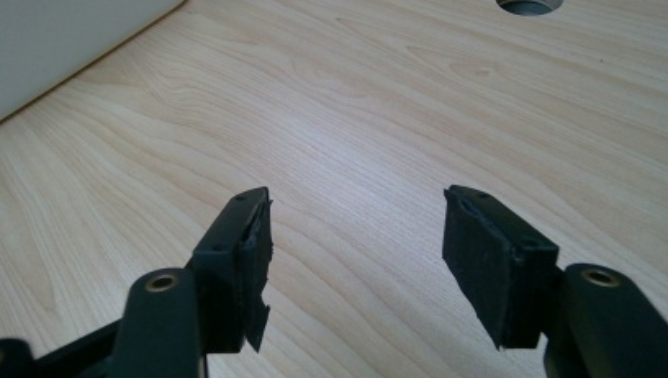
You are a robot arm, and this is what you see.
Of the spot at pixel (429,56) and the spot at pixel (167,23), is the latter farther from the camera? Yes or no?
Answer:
Yes.
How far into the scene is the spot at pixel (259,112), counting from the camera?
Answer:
I'd say 10.4 in.
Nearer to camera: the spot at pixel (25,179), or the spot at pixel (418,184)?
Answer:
The spot at pixel (418,184), by the look of it.
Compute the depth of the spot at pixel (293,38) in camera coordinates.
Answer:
Looks like 12.1 in.
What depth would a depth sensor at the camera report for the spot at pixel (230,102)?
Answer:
The depth is 10.9 in.
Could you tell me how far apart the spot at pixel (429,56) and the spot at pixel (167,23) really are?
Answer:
Looks like 10.3 in.
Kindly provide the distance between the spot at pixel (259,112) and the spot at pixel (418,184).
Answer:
~5.1 in
